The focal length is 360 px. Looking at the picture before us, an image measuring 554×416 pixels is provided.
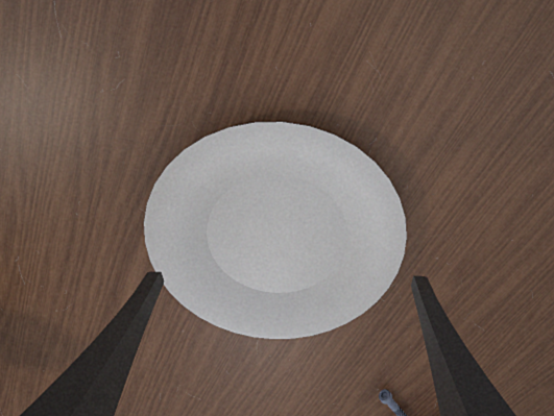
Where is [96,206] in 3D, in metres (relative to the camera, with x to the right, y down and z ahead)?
(-0.128, -0.001, 0.274)

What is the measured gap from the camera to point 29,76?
0.23 meters

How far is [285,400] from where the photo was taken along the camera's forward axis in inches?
14.86

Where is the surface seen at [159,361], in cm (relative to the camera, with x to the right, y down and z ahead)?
(-10.9, 14.4, 35.5)

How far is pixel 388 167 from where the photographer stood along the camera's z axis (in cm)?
24.5

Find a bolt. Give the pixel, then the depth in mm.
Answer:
[393, 405], 359 mm

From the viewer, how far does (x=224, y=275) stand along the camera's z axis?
294 millimetres

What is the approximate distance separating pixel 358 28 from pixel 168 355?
31.6 centimetres

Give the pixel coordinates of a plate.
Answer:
[274,230]

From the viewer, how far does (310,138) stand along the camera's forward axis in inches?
8.79

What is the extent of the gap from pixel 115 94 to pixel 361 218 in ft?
0.59

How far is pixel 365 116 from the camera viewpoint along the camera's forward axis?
0.752 ft

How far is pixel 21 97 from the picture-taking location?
0.24 metres

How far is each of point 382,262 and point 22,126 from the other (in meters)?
0.26

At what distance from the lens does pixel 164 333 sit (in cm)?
33.6
